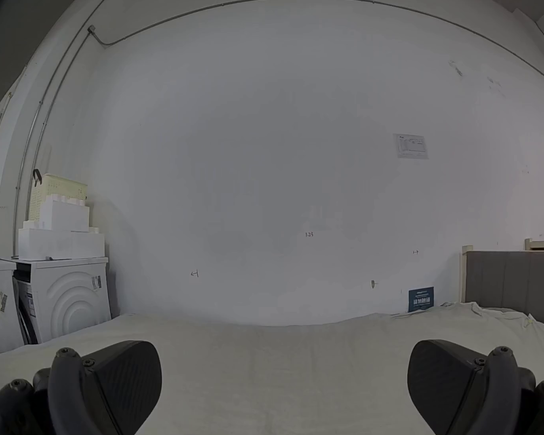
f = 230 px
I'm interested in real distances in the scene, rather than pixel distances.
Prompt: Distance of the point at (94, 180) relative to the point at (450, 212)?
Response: approx. 249.3 cm

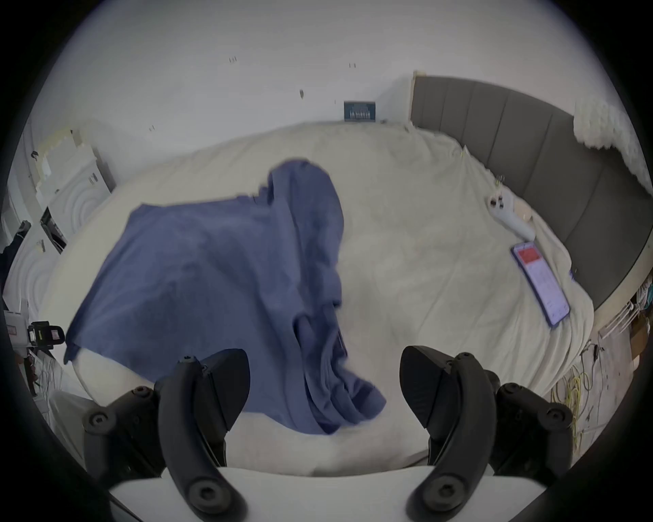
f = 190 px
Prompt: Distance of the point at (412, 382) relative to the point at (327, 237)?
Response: approx. 20.9 cm

